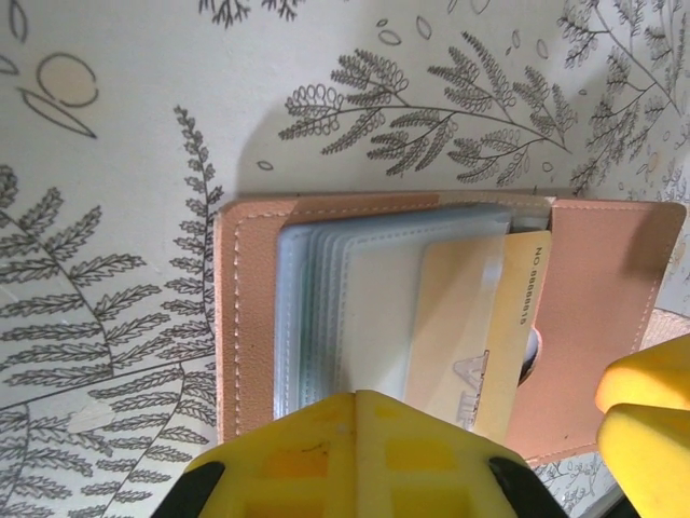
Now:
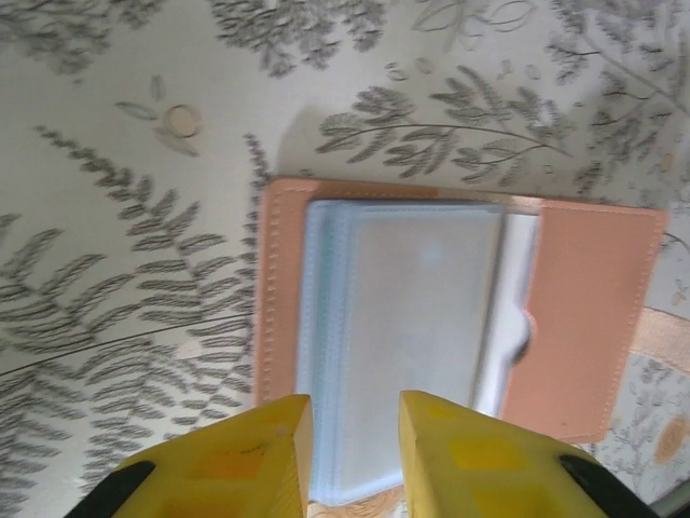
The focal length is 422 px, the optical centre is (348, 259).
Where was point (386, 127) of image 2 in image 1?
[372, 108]
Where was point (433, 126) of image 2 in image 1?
[429, 109]
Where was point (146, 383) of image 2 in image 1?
[22, 473]
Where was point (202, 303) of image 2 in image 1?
[111, 352]
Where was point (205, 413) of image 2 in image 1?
[119, 497]
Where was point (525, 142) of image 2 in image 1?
[527, 135]
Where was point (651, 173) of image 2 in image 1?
[639, 173]
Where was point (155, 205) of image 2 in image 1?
[27, 213]
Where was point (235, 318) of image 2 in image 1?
[163, 368]
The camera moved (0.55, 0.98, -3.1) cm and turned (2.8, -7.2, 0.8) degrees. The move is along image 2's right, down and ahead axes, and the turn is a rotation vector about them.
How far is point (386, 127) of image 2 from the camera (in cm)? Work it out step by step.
Match in image 1: (372, 108)
Lens distortion: small
With the camera's turn undone = (372, 108) rotated by (-2.8, 7.2, -0.8) degrees = (423, 128)
Parallax in x = 423 − 386 = 37 px
Pixels from centre = 423 − 348 = 75 px
Depth = (focal length × move right − pixels from centre × move ahead) ÷ parallax = (422 × 0.55 − 75 × (-3.1)) ÷ 37 = (232.1 − (-232.5)) ÷ 37 = 464.6 ÷ 37 = 12.6 cm
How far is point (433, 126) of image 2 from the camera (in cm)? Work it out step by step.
Match in image 1: (429, 109)
Lens distortion: small
With the camera's turn undone = (429, 109) rotated by (-2.8, 7.2, -0.8) degrees = (482, 126)
Parallax in x = 482 − 433 = 49 px
Pixels from centre = 482 − 348 = 134 px
Depth = (focal length × move right − pixels from centre × move ahead) ÷ parallax = (422 × 0.55 − 134 × (-3.1)) ÷ 49 = (232.1 − (-415.4)) ÷ 49 = 647.5 ÷ 49 = 13.2 cm
